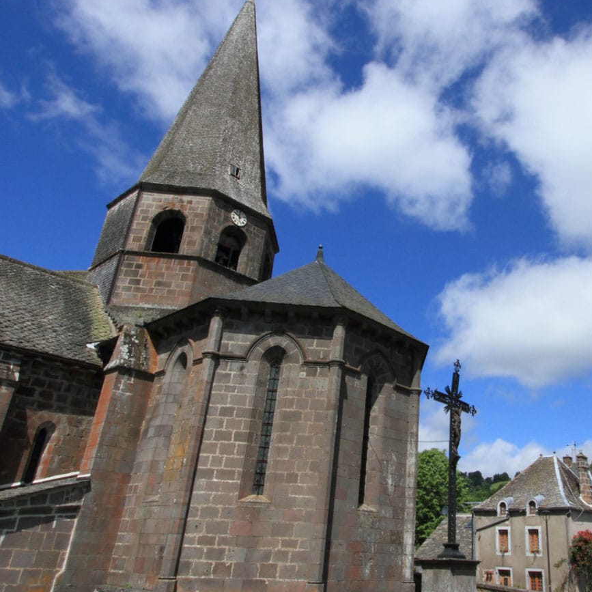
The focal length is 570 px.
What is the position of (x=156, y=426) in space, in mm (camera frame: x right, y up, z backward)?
(-3540, -3294, -14755)

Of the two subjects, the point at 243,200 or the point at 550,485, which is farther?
the point at 550,485

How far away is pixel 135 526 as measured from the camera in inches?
543

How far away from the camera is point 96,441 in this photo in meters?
14.7

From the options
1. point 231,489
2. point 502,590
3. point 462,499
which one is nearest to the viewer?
point 231,489

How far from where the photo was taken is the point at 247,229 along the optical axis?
20.3 m

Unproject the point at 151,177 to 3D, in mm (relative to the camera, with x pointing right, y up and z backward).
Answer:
(-5078, 4163, -20231)

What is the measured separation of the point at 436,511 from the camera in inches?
1554

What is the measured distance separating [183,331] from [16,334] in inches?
174

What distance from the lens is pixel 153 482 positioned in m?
14.0

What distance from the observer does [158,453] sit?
563 inches

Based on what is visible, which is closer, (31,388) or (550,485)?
(31,388)

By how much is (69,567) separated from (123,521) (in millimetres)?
1467

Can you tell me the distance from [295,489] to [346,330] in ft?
12.8

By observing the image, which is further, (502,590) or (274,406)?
(502,590)

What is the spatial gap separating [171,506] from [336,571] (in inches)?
154

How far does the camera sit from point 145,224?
19.4m

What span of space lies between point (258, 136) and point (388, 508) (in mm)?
15022

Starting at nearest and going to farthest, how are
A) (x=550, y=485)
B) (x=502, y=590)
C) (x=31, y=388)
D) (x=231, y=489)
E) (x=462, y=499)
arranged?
(x=231, y=489)
(x=31, y=388)
(x=502, y=590)
(x=550, y=485)
(x=462, y=499)

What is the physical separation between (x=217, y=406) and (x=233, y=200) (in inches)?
339

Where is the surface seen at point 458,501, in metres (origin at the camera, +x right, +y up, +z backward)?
(12.01, -15.14, -42.51)

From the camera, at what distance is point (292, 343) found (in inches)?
561

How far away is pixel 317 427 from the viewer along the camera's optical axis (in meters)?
13.4
